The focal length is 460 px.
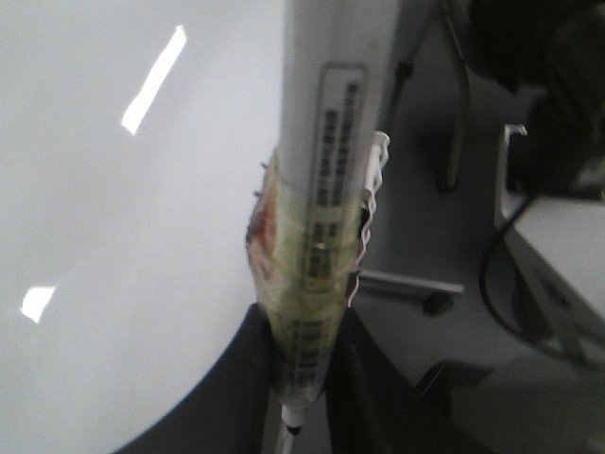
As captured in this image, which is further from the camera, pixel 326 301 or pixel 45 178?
pixel 45 178

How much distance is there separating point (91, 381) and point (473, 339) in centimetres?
101.7

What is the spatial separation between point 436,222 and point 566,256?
936 mm

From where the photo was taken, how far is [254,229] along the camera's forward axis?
102mm

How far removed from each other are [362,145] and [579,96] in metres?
0.350

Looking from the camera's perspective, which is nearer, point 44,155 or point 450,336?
point 44,155

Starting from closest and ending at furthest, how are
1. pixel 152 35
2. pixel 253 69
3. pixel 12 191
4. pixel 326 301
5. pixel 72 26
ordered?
pixel 326 301, pixel 12 191, pixel 72 26, pixel 152 35, pixel 253 69

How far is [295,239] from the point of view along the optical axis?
78mm

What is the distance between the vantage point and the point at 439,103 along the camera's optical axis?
1.563 meters

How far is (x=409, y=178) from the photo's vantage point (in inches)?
55.83

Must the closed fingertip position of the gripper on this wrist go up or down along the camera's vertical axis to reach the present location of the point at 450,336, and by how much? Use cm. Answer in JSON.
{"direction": "down", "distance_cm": 26.6}

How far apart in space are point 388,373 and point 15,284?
0.595 feet

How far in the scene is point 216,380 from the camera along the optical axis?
7.9 cm

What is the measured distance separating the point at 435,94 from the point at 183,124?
1453 millimetres

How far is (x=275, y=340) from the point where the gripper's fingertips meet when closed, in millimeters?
22

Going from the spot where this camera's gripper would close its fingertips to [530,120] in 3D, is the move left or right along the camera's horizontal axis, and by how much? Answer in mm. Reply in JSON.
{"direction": "right", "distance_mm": 208}

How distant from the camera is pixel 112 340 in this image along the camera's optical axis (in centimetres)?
22.2

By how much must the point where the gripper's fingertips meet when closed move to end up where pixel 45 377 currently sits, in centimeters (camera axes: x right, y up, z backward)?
(-11.0, -4.0, -8.5)

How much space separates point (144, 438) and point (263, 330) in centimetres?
3.7

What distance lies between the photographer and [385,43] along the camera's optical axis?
0.059 metres

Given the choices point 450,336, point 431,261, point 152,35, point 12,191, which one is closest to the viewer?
point 12,191

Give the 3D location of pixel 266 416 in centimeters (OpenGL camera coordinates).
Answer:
(-0.7, -3.8, -8.5)

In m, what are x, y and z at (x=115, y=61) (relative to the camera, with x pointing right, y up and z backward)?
(-0.100, 0.078, -0.250)

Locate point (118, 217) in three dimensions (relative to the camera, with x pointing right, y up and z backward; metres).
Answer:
(-0.093, -0.004, -0.236)

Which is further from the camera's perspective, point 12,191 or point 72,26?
point 72,26

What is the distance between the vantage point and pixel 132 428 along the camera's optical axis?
22.1 cm

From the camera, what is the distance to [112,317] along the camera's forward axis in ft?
0.736
